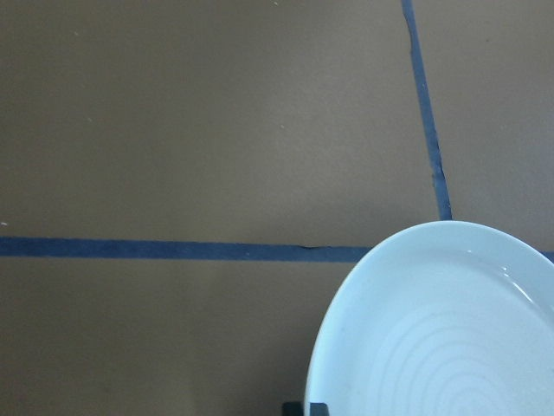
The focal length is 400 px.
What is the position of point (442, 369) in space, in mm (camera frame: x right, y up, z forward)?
(84, -81, 204)

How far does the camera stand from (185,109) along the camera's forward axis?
0.793 feet

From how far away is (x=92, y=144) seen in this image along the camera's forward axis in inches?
8.69

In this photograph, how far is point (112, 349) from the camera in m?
0.19

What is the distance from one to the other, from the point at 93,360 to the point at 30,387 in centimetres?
2.8

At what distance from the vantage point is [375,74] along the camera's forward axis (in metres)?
0.29

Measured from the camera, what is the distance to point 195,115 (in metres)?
0.24

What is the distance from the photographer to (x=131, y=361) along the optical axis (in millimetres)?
189

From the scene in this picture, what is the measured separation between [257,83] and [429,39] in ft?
0.51

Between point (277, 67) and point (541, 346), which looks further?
point (277, 67)

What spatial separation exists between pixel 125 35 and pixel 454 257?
23.3cm

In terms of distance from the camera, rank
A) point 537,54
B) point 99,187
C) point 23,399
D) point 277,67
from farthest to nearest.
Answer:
point 537,54 → point 277,67 → point 99,187 → point 23,399

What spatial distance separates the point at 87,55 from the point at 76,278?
5.18 inches

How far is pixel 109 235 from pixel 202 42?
13.8 centimetres

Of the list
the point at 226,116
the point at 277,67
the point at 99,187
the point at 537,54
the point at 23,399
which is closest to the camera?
the point at 23,399

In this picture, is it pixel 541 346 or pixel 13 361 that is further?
pixel 541 346

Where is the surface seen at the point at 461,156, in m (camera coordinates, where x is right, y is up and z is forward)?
(0.132, 0.039, 0.288)

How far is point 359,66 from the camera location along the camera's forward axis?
28.8 centimetres

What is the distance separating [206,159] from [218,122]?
0.03 metres

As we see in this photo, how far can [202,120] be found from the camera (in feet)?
0.80

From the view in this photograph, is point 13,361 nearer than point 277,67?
Yes

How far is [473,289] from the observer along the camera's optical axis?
0.724 ft

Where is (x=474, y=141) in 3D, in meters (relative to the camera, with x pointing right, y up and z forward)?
(0.145, 0.050, 0.296)
